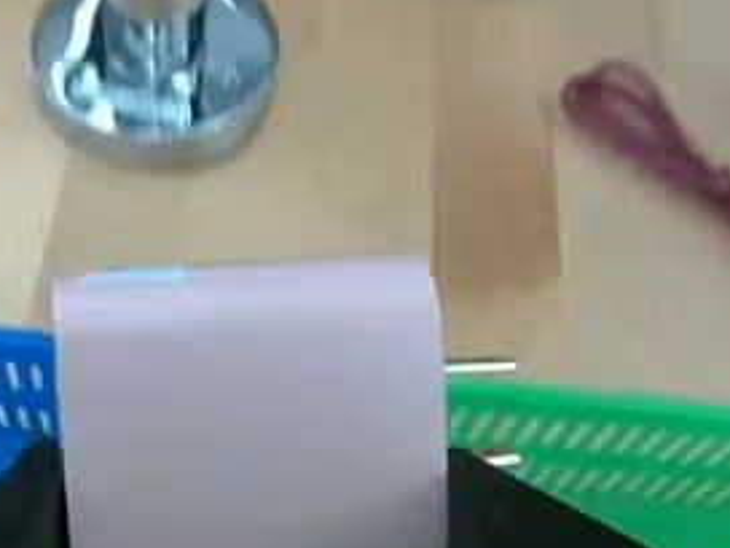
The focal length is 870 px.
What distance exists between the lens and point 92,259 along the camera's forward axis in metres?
0.303

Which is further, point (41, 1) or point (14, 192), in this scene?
point (41, 1)

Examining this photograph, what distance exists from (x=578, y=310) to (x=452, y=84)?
0.110 m

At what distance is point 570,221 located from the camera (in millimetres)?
355

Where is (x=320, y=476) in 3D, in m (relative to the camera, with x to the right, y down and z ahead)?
(-0.005, 0.022, 0.092)

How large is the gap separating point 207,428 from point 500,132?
299 mm

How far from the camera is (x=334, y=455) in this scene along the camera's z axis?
0.093 m

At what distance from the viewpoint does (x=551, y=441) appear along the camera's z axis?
0.876 ft

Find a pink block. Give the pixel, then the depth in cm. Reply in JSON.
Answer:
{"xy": [248, 439], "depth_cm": 9.0}

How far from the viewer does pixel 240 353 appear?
0.090 meters

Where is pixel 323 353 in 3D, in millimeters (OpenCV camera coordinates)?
(-5, 8, 92)

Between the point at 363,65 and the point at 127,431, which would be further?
the point at 363,65

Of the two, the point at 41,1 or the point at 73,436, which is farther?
the point at 41,1

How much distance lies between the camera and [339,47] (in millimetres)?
379

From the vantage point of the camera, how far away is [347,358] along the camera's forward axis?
93 millimetres

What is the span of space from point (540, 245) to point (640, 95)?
8.5cm

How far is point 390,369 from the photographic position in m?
0.095
